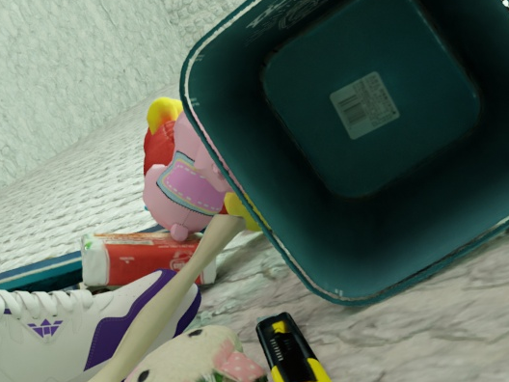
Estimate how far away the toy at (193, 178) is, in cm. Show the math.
Edges: (152, 104), (220, 214)
Actual size ≈ 10.9 cm
Size in pixels = √((220 − 152)² + (214 − 104)²) = 129 px
Focal length ≈ 880 px
Depth = focal length × actual size / size in pixels = 880 × 10.9 / 129 = 74.4 cm
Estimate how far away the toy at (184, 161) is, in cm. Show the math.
Edges: (155, 100), (207, 216)
Actual size ≈ 13.8 cm
Size in pixels = √((207 − 155)² + (216 − 100)²) = 127 px
Depth = focal length × actual size / size in pixels = 880 × 13.8 / 127 = 95.6 cm
